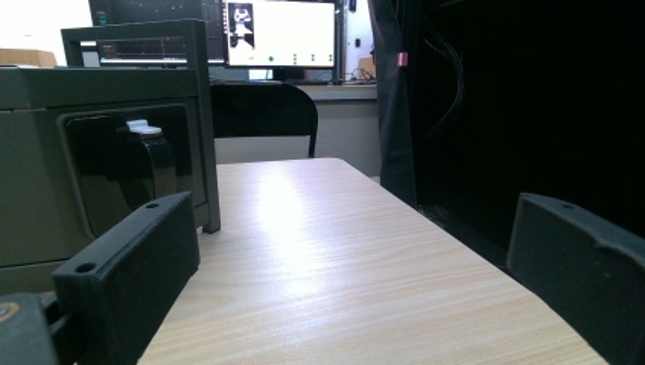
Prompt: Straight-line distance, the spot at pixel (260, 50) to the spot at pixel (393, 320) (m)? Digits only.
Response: 1.76

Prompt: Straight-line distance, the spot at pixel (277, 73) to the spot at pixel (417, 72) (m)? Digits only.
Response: 0.88

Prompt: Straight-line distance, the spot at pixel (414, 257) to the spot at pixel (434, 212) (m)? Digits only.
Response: 1.24

